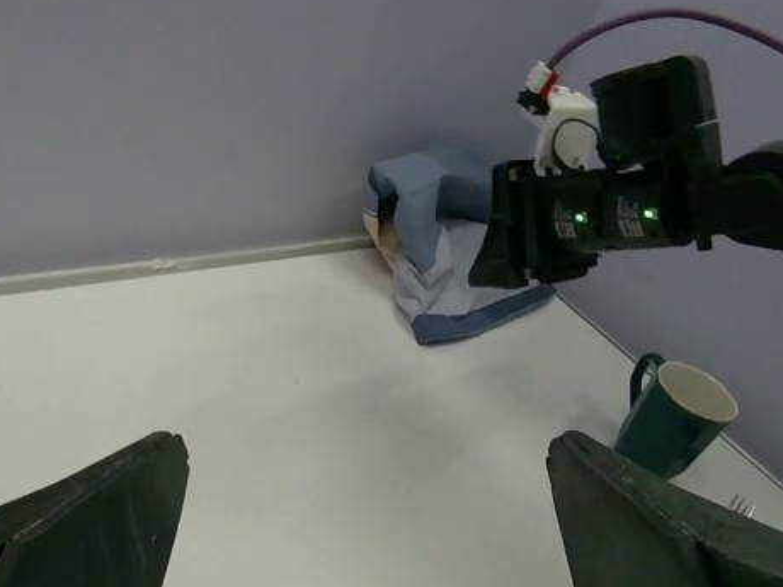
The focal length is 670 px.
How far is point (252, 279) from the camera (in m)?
0.75
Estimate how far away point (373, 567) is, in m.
0.51
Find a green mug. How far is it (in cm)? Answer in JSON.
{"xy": [685, 407], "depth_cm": 60.9}
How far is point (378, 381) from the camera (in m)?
0.67
